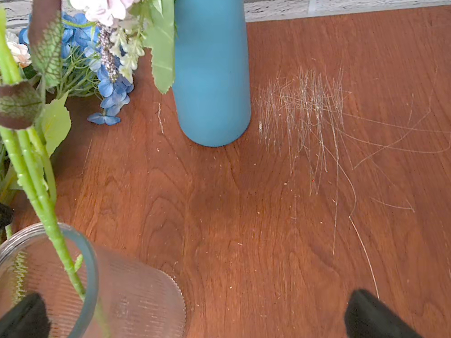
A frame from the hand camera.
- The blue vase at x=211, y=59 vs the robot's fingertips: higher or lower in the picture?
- Higher
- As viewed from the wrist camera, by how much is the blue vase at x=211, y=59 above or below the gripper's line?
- Up 2 cm
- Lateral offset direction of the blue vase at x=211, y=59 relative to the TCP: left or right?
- Right
